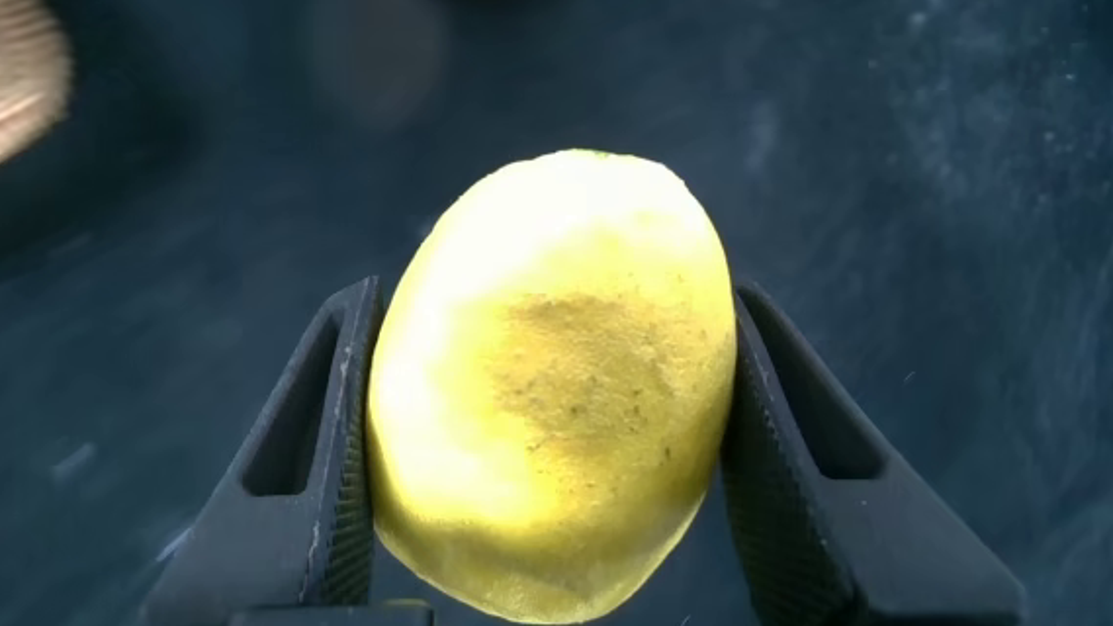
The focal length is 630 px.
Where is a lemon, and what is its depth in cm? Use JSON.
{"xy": [556, 357], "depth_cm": 7.7}
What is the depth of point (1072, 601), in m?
0.297
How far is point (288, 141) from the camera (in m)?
0.184
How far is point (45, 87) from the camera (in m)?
0.161
